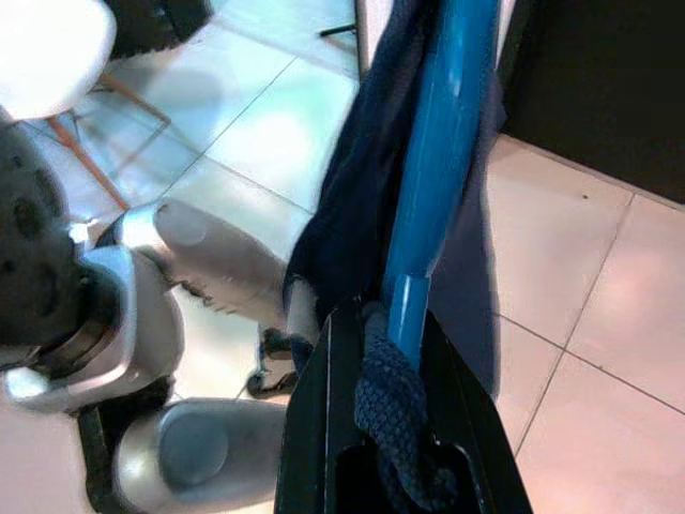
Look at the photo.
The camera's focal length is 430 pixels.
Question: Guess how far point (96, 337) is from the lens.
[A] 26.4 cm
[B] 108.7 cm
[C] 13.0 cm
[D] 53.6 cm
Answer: A

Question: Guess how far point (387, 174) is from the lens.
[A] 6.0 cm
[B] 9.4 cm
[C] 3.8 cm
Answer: B

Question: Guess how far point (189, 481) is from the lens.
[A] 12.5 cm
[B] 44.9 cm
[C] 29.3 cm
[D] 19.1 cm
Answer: C

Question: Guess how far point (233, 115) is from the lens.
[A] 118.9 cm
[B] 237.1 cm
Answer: A

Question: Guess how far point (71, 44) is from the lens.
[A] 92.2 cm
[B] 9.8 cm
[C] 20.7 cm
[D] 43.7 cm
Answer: A

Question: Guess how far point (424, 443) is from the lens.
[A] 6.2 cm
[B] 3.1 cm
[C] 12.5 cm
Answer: A

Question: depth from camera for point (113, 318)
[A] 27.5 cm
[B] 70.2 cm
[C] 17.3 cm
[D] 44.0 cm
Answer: A

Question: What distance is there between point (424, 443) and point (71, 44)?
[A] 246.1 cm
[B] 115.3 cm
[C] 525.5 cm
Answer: B

